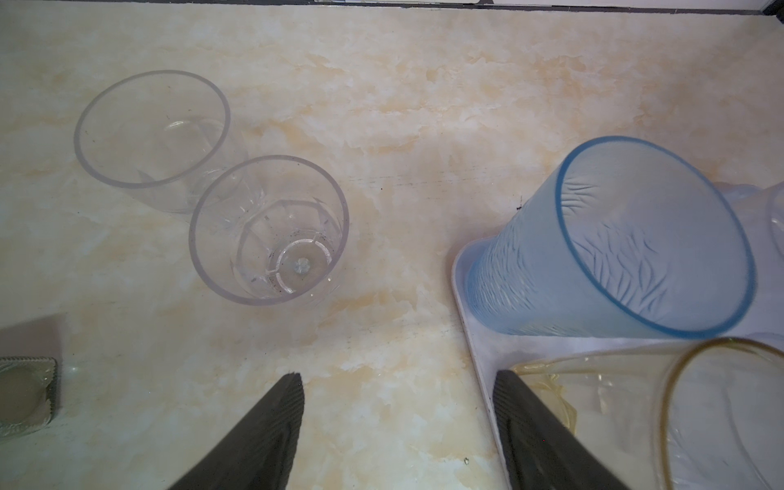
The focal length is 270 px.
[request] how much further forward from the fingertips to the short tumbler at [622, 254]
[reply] 7.6 cm
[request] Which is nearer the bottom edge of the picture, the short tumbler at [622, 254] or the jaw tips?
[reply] the jaw tips
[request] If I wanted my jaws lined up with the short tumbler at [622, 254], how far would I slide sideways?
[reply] 13.5 cm right
